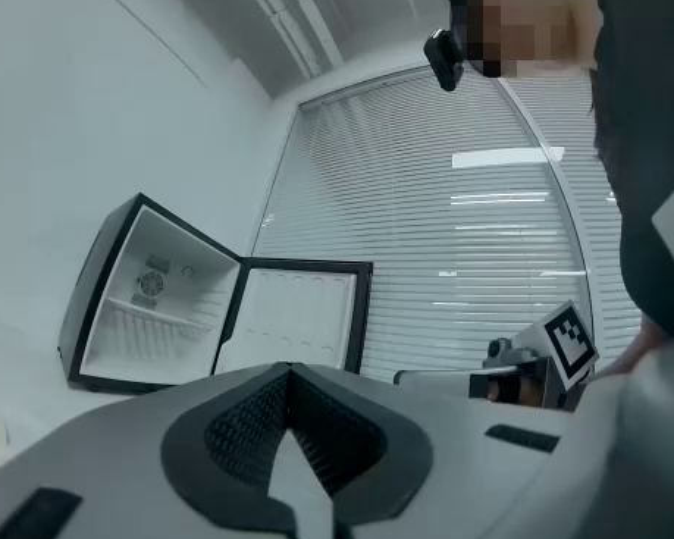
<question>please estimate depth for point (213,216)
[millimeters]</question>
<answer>About 952 mm from the camera.</answer>
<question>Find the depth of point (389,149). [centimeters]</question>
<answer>Maybe 84.2 cm.</answer>
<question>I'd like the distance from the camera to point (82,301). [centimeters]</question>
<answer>About 30.7 cm.</answer>
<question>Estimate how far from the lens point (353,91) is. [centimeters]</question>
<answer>It's roughly 109.5 cm from the lens.</answer>
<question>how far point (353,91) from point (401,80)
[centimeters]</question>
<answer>Close to 28.4 cm.</answer>
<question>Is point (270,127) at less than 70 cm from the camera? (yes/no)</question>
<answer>no</answer>
